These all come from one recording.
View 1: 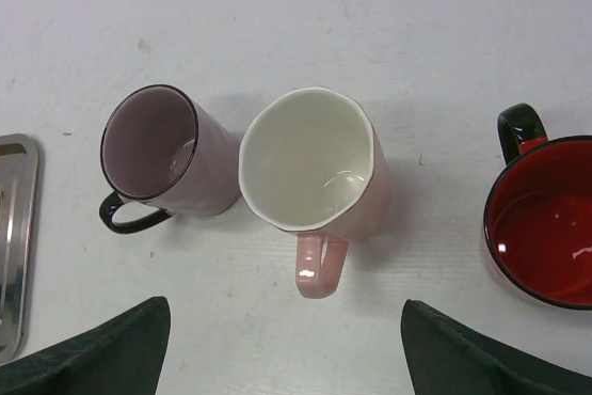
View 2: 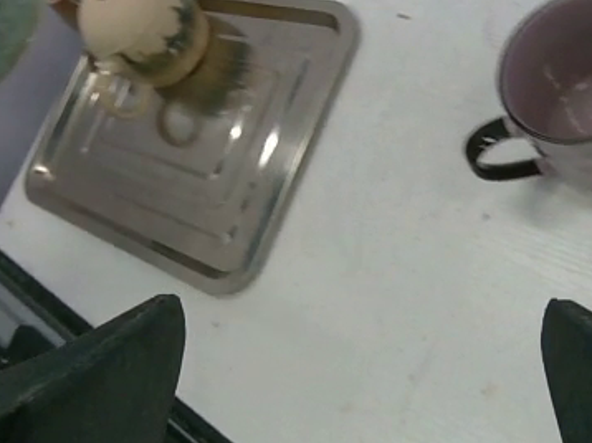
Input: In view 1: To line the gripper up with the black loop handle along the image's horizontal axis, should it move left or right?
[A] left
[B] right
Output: B
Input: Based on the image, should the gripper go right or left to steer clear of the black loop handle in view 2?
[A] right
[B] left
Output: B
